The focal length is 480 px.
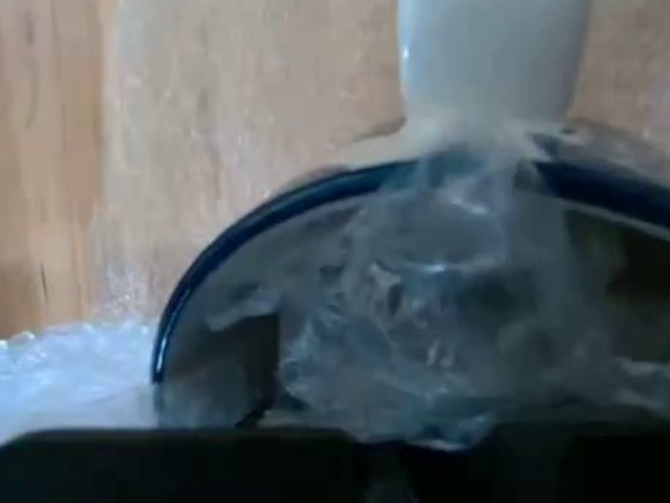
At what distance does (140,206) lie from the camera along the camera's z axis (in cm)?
17.6

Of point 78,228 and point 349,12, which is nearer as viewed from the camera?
point 349,12

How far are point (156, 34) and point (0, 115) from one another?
0.245 feet

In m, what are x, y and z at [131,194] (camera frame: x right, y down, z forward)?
(-0.076, -0.021, 0.176)

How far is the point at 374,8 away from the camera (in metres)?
0.147

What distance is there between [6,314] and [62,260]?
0.040 meters

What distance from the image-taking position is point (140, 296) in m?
0.183

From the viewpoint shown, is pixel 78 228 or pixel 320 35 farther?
pixel 78 228

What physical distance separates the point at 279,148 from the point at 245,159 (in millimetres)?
13

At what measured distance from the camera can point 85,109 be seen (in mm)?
174

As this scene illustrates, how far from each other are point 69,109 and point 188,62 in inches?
2.05

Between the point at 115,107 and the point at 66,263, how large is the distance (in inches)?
2.58

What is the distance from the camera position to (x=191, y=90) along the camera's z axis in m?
0.164

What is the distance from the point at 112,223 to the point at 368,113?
0.105 metres

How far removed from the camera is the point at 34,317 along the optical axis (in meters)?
0.196

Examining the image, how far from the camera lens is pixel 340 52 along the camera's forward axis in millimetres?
151

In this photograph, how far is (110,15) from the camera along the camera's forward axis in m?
0.165

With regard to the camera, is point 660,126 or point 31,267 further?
point 31,267

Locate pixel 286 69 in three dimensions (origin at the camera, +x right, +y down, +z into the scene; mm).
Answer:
(-16, -60, 156)

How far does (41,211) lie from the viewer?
0.610 feet

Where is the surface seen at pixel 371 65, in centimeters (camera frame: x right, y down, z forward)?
(1.2, -5.9, 15.0)
